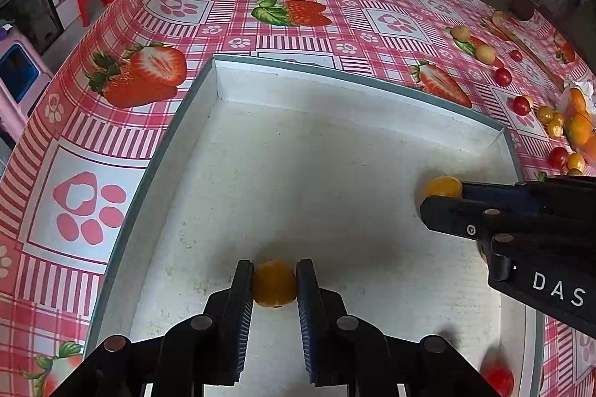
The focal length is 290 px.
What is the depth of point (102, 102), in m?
0.168
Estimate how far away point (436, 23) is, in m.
0.297
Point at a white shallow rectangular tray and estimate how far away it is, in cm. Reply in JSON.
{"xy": [365, 90], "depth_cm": 16.1}
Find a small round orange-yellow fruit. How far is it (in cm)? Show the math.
Position in the image: (274, 282)
Edges: (274, 259), (274, 307)
Size in the image = 307 - 259 = 48 px
Actual size ≈ 2.1 cm
Distance from the camera = focal length * actual size / size in the image = 290 * 2.1 / 48 = 12.7 cm
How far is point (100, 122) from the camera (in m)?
0.163
